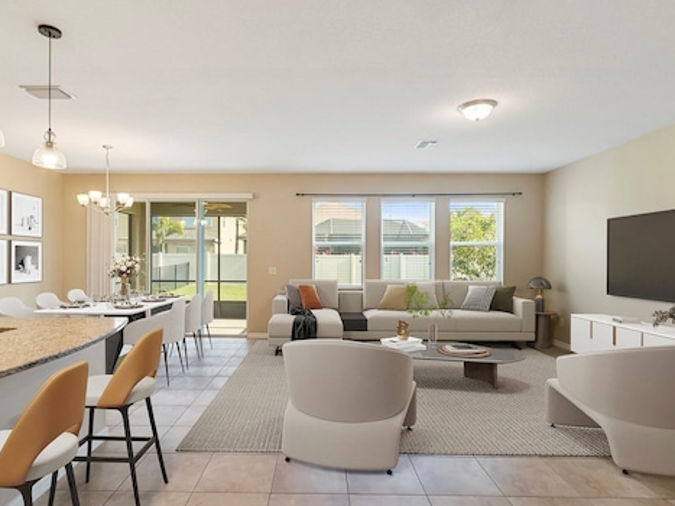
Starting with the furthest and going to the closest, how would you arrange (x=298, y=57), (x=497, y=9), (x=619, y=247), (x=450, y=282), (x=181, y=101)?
(x=450, y=282) → (x=619, y=247) → (x=181, y=101) → (x=298, y=57) → (x=497, y=9)

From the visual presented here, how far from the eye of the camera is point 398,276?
7.00 meters

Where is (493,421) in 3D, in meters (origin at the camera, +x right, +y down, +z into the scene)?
(1.26, 1.38, 3.39)

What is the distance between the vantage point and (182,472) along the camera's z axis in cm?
247

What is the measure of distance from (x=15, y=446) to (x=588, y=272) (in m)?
6.36

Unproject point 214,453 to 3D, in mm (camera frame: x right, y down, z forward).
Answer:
(-851, 1378, 2723)

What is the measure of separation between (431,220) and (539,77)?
381 centimetres

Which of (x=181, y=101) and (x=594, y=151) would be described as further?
(x=594, y=151)

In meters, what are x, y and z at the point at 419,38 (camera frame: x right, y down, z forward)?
(0.51, -1.36, 2.66)

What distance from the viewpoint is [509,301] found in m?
6.35

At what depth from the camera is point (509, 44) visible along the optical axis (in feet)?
9.09

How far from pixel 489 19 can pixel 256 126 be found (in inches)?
101

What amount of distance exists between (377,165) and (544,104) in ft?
8.89

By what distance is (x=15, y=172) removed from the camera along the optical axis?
18.1 feet

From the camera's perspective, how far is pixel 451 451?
9.32 feet

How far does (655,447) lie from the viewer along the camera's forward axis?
2591 mm

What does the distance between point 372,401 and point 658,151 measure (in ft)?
14.4

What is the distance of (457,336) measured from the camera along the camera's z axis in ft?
19.4

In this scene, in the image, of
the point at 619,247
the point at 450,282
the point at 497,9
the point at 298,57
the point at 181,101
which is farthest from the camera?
the point at 450,282

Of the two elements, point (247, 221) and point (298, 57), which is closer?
point (298, 57)

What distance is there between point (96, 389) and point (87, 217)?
17.9ft

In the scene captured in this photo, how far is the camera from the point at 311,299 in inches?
246

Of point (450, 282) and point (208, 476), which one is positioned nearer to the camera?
point (208, 476)
